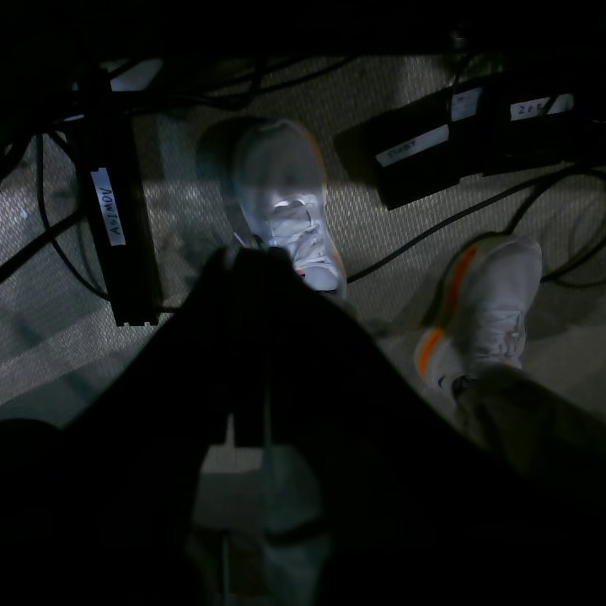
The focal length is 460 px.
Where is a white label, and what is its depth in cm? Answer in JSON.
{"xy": [431, 137], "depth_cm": 53.2}
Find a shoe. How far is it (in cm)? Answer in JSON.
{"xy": [495, 258], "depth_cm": 60.2}
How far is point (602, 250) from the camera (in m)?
0.650
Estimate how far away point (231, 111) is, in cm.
52.0
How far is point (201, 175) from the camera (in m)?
0.551
